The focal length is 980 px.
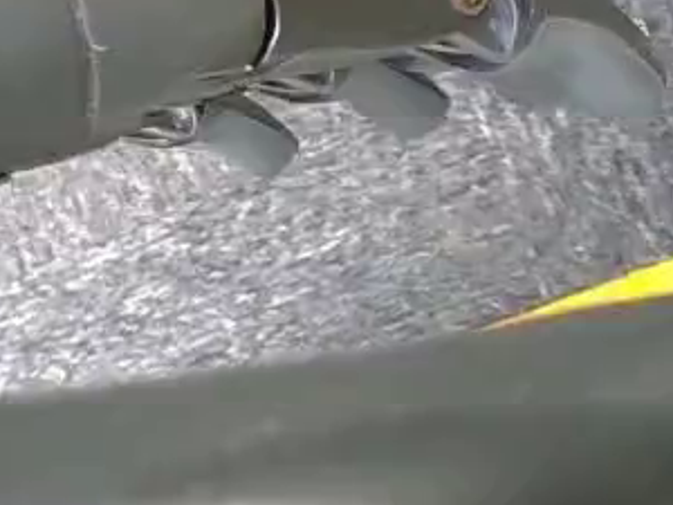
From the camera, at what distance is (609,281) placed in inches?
26.32

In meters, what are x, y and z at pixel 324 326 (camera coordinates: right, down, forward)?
(-0.009, 0.058, 0.745)

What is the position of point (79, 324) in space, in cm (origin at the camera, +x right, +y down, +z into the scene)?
(-21.7, 6.2, 83.1)

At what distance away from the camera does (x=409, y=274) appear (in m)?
0.719

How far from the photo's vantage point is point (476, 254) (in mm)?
700

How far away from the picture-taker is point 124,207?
2.655 feet

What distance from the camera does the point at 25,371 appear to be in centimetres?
85.4

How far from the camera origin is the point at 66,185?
2.727 feet

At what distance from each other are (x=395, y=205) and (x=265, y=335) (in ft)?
0.481

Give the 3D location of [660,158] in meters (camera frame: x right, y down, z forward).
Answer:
(0.218, -0.062, 0.655)

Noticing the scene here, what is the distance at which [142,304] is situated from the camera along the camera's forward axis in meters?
0.807

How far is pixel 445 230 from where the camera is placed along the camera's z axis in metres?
0.708

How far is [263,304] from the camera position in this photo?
76.5cm
